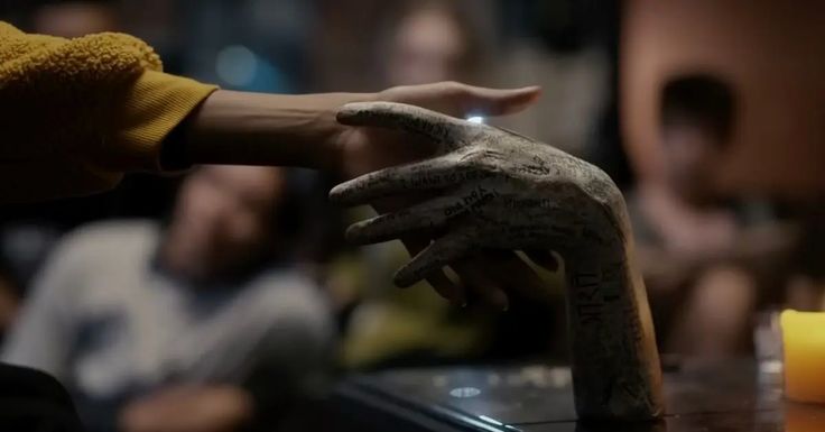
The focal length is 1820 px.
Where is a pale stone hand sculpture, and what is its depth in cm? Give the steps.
Location: (525, 219)
Edge pixels: (363, 102), (661, 401)
Span in the image = sqrt((661 - 363)^2 + (401 - 102)^2) = 422 px
Actual span: about 25.0 cm
Distance = focal length * actual span / span in the image = 1820 * 25.0 / 422 = 107.8 cm
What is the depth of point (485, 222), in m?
1.061
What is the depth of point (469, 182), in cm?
105.9
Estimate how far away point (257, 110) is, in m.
1.094
